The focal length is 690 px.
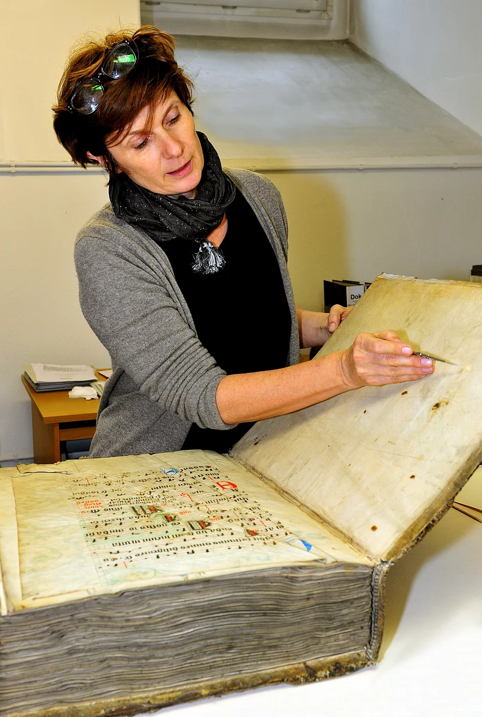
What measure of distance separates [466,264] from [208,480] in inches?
98.1

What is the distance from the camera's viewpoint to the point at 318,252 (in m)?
2.93

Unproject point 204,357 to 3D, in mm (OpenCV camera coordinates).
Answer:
(-54, -1, 1041)

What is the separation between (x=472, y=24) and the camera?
2.94m

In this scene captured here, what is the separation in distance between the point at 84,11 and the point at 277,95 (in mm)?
813

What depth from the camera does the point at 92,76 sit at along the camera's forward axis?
105cm

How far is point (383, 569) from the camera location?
2.26 feet

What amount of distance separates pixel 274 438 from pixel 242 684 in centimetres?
43

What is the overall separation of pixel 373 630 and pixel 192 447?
1.81ft

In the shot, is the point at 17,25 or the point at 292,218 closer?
the point at 17,25

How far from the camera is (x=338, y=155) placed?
9.36ft

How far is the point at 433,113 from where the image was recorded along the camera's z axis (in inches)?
118

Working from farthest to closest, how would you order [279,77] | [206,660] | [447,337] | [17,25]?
1. [279,77]
2. [17,25]
3. [447,337]
4. [206,660]

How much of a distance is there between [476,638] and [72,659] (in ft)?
1.40

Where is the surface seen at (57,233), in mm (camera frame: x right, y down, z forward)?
(-683, -464, 2586)

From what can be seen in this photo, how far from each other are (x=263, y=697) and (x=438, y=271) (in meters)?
2.68

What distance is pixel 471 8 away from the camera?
292cm

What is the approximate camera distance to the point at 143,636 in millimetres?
624

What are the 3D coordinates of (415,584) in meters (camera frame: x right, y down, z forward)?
(0.21, 0.28, 0.85)

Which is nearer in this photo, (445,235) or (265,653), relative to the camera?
(265,653)

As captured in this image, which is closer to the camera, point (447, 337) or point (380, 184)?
point (447, 337)

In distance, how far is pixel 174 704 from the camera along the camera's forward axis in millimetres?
633

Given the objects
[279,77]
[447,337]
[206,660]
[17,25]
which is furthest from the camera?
[279,77]
